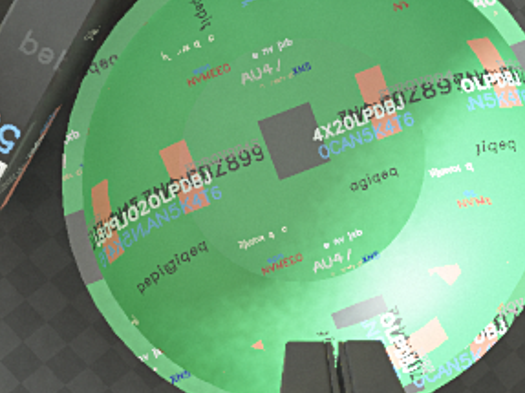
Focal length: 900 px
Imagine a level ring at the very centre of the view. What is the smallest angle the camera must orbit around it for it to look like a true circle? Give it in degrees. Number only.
13

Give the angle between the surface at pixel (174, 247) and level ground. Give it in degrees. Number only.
40

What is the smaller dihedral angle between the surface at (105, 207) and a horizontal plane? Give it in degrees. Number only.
63

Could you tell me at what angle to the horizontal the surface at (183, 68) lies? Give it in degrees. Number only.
40

